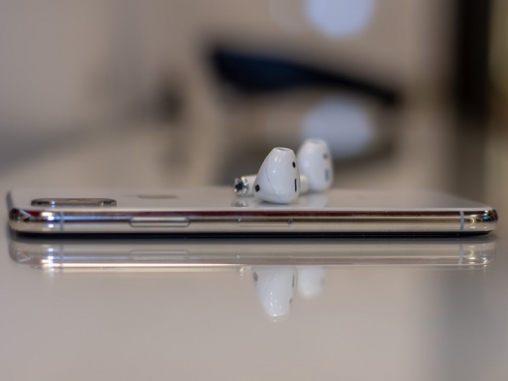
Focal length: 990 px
Input: I'm curious how long the silver smartphone is. Answer in m. Round it.
Output: about 0.14 metres
